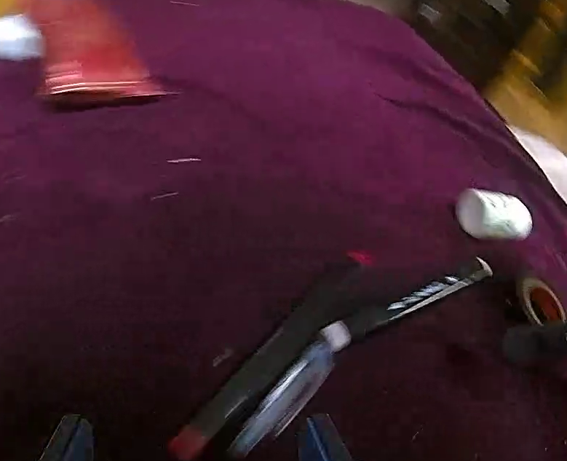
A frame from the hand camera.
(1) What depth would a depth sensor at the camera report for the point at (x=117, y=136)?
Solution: The point at (x=117, y=136) lies at roughly 274mm from the camera.
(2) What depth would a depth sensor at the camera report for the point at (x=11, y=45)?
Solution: The point at (x=11, y=45) lies at roughly 308mm from the camera.
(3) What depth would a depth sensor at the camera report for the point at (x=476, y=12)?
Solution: The point at (x=476, y=12) lies at roughly 2969mm from the camera.
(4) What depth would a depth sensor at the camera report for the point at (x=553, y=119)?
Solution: The point at (x=553, y=119) lies at roughly 1873mm from the camera.
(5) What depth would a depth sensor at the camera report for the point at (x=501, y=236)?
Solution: The point at (x=501, y=236) lies at roughly 328mm from the camera.
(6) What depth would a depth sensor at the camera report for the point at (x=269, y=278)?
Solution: The point at (x=269, y=278) lies at roughly 233mm from the camera.
